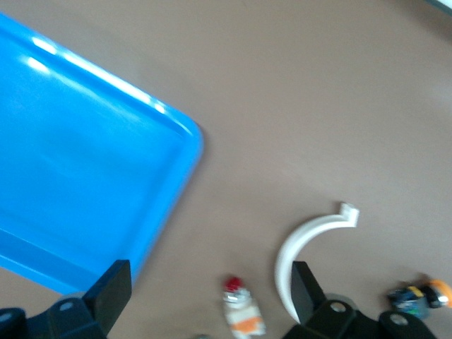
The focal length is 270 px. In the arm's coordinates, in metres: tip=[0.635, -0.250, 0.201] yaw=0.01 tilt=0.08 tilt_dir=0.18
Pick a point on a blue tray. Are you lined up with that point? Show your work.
Blue tray: at (99, 158)
Spot straight below the gripper: (208, 208)
Offset right in the picture ≈ -0.136 m
Offset up in the picture ≈ 0.068 m
Picture right, in the arm's axes = (cos(yaw), sin(yaw)) = (cos(0.01), sin(0.01)) = (1.000, 0.010)
Picture up, in the arm's axes = (-sin(yaw), cos(yaw)) = (-0.010, 1.000)
Move = offset right × picture right + offset up × picture up = -0.136 × (1.000, 0.010) + 0.068 × (-0.010, 1.000) = (-0.137, 0.067) m
Goal = tip + move = (0.635, -0.250) + (-0.137, 0.067) = (0.498, -0.183) m
Length of the move = √((-0.137)² + 0.067²) = 0.153 m
Lined up (within 0.02 m)? 0.153 ≥ 0.02, so no
